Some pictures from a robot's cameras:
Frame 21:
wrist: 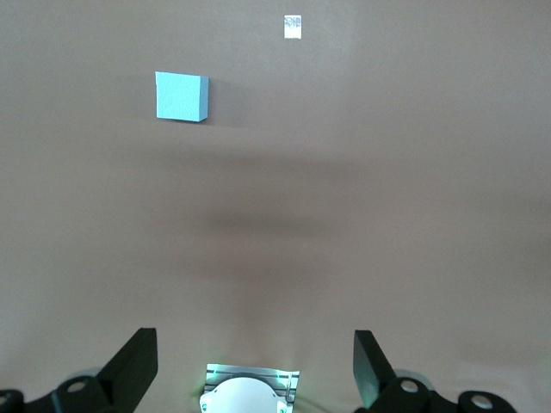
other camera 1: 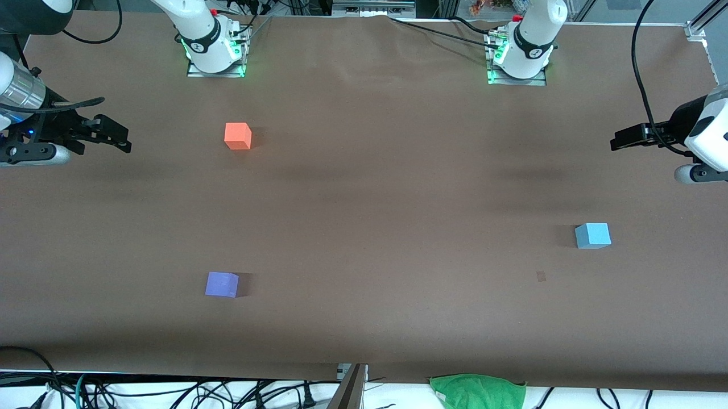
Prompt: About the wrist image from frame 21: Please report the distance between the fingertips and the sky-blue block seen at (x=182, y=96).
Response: About 15.0 inches.

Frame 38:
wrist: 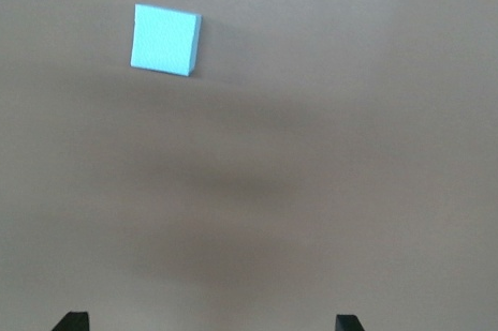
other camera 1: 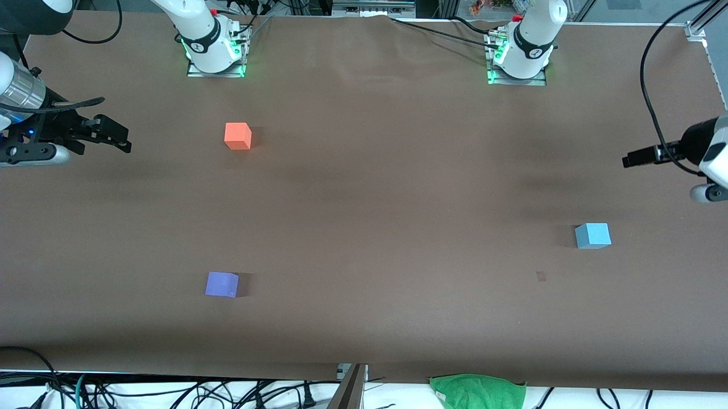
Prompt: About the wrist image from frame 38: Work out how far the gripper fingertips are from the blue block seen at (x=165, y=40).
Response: About 12.6 inches.

